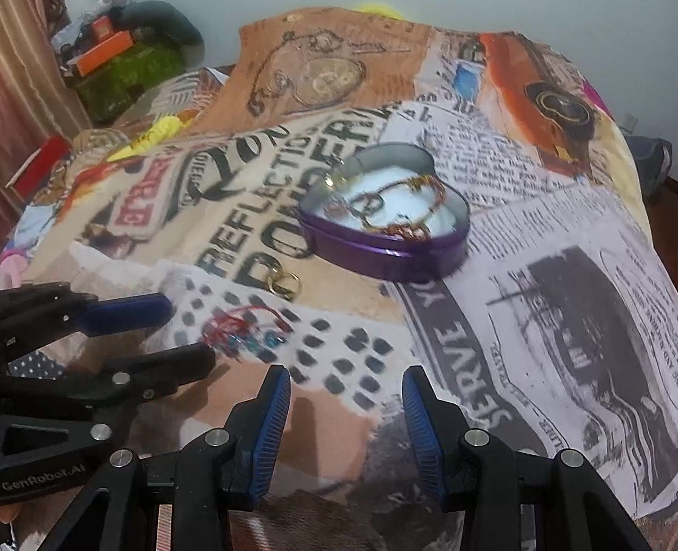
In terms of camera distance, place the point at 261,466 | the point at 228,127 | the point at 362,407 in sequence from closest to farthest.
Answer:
1. the point at 261,466
2. the point at 362,407
3. the point at 228,127

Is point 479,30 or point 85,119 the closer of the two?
point 479,30

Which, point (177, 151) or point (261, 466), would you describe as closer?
point (261, 466)

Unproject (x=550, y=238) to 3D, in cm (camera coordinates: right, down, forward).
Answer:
(14.5, -2.8, 19.3)

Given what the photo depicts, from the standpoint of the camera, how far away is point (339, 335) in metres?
0.17

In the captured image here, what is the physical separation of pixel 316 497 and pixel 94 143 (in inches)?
41.80

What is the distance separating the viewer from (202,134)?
1.607ft

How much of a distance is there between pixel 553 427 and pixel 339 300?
0.13 m

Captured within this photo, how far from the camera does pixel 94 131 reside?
2.455 feet

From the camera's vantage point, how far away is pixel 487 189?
0.744 ft

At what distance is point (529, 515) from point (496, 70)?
0.69m

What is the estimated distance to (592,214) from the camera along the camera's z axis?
0.662 ft

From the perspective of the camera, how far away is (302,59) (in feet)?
1.63

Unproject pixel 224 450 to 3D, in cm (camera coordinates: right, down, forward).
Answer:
(-2.9, 4.3, 7.0)

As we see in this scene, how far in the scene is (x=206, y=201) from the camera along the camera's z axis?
241mm

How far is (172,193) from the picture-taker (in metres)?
0.28

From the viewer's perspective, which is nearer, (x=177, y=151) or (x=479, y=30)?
(x=177, y=151)

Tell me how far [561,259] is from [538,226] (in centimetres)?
3.2

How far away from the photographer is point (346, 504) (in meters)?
0.10

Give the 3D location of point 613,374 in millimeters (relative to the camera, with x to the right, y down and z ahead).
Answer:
(153, 52, 128)

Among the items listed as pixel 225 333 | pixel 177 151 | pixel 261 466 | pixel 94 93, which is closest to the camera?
pixel 261 466

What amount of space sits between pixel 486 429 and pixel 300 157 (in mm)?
235

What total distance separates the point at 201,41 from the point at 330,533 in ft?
6.15
